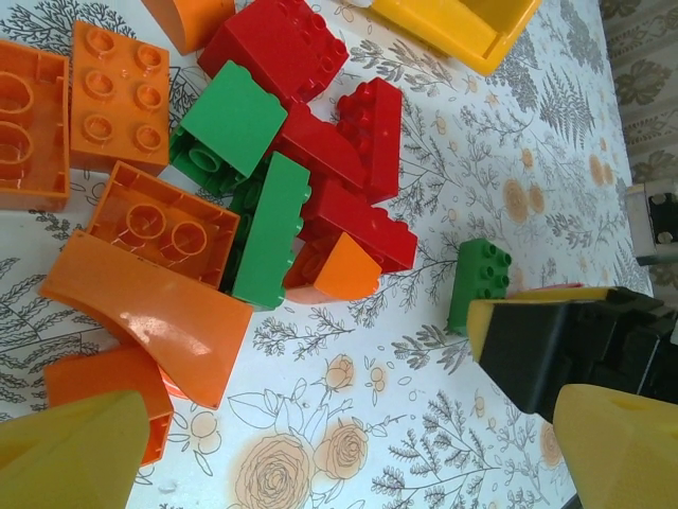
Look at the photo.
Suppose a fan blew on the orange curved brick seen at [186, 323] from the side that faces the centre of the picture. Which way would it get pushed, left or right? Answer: left
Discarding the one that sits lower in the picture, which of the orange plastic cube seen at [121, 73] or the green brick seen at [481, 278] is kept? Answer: the orange plastic cube
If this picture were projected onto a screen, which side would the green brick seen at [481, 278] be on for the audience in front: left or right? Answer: right
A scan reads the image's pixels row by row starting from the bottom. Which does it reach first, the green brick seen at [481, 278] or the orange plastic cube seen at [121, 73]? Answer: the green brick
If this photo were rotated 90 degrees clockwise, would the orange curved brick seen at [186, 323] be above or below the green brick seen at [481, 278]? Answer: above
